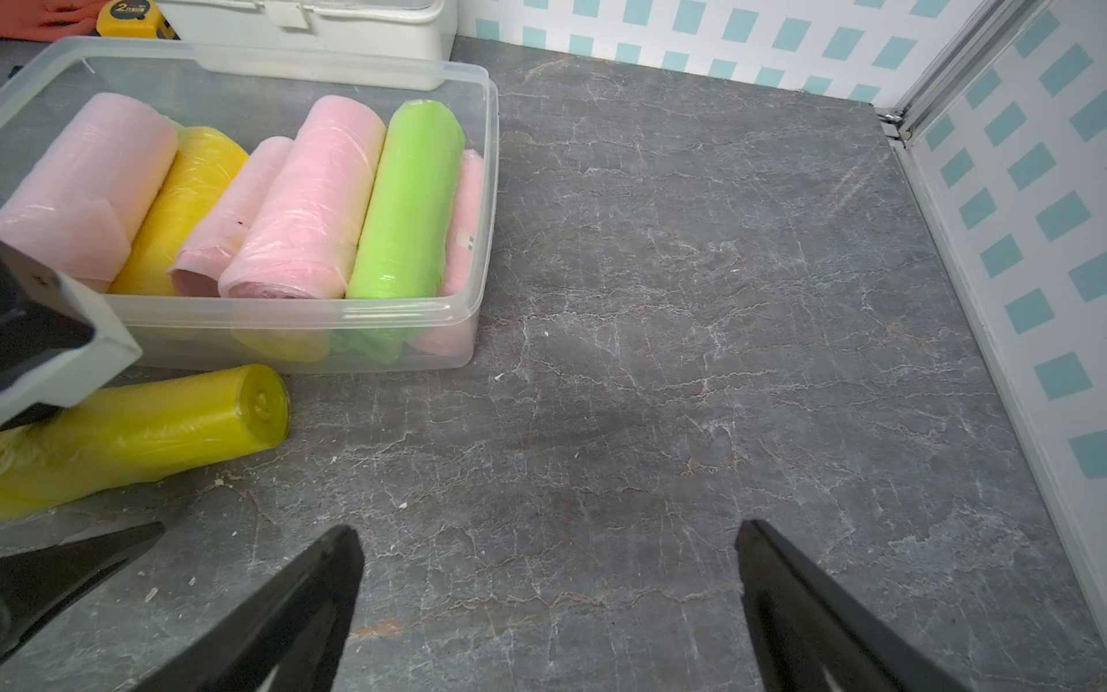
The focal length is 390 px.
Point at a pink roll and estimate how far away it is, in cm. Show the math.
Location: (294, 260)
Edges: (271, 188), (359, 236)
Size in the image = sqrt((359 - 271)^2 + (236 - 188)^2) = 100 px
Physical size ≈ 5.5 cm
Distance = focal length * physical size / size in the image = 390 * 5.5 / 100 = 21.4 cm
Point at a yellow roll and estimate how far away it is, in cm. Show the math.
Location: (140, 433)
Edges: (125, 386), (149, 481)
Size in the image = sqrt((149 - 125)^2 + (481 - 386)^2) = 98 px
Physical size ≈ 5.1 cm
Distance = focal length * physical size / size in the image = 390 * 5.1 / 98 = 20.3 cm
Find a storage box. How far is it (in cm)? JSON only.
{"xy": [336, 323], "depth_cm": 19.0}
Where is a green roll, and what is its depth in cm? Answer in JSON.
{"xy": [401, 246], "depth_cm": 21.5}
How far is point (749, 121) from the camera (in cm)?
44.1
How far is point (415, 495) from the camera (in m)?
0.238
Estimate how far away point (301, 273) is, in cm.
19.7
